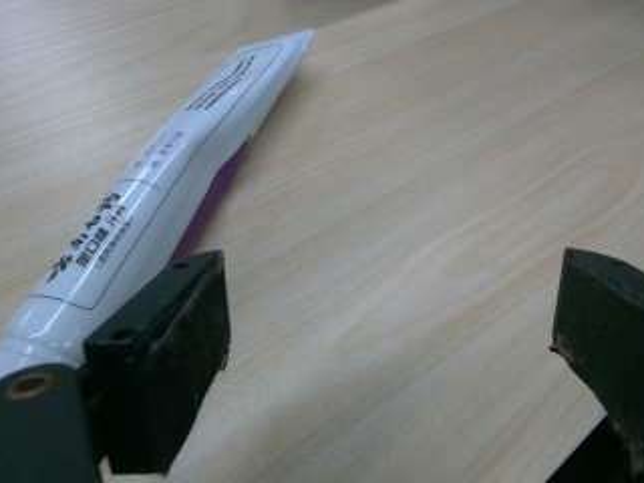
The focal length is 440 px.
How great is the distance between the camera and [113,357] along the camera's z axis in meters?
0.065

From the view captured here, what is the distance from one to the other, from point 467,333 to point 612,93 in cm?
17.6

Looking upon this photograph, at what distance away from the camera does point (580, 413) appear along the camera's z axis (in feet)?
0.425

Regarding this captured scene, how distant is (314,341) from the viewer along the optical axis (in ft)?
0.474

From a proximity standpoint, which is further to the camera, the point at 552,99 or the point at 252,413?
the point at 552,99

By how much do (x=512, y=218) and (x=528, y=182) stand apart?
24 mm

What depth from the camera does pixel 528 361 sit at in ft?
0.457

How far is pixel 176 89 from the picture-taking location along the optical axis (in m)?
0.220

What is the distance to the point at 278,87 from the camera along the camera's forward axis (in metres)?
0.194

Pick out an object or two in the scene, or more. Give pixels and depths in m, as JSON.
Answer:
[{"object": "tube", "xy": [147, 208], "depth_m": 0.141}]

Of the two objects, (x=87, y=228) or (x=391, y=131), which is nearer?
(x=87, y=228)

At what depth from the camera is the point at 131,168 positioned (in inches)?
5.98

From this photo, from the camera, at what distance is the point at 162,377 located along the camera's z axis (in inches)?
2.75

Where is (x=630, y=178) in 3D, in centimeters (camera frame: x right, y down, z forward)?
(14.2, -2.9, 18.9)

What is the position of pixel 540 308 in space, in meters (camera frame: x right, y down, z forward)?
(0.078, 0.024, 0.150)

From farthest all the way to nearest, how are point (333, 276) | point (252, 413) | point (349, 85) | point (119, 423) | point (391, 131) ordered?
1. point (349, 85)
2. point (391, 131)
3. point (333, 276)
4. point (252, 413)
5. point (119, 423)

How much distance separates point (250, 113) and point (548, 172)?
0.133m

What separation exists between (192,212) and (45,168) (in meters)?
0.077
